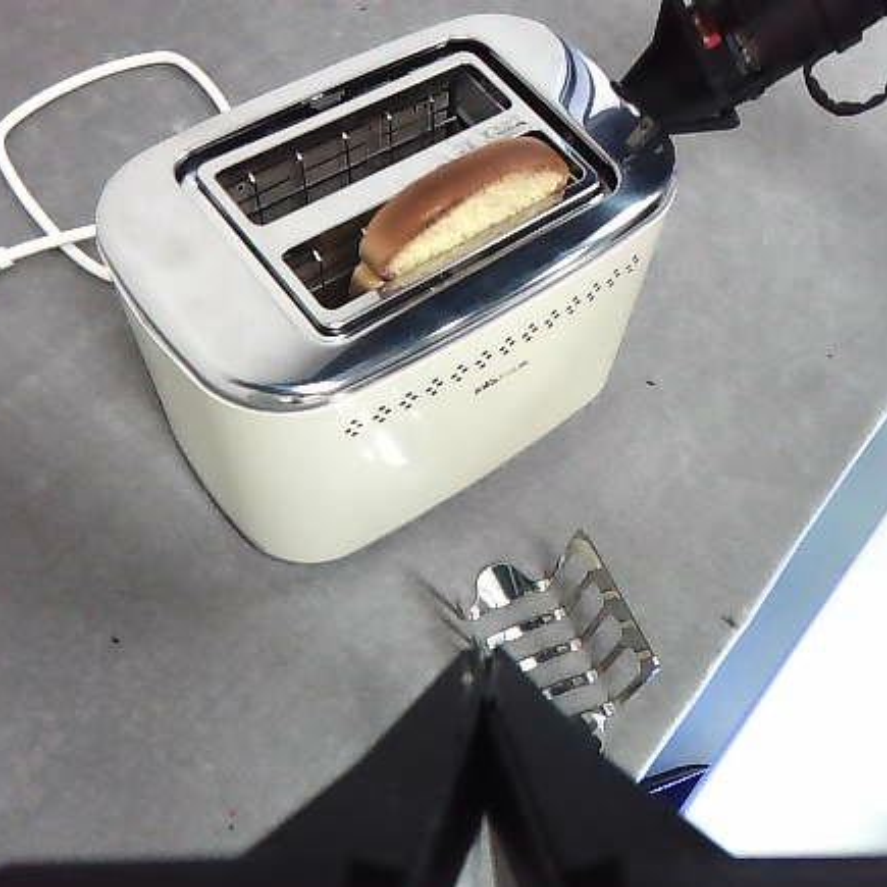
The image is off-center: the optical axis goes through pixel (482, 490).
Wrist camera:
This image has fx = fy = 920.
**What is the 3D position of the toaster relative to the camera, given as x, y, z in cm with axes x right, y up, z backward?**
(-6.0, 3.1, -36.4)

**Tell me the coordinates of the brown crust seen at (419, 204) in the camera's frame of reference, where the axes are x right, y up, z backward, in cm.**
(-2.7, 12.1, -39.2)

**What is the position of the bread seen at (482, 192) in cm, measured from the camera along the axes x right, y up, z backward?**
(0.0, 12.8, -39.7)

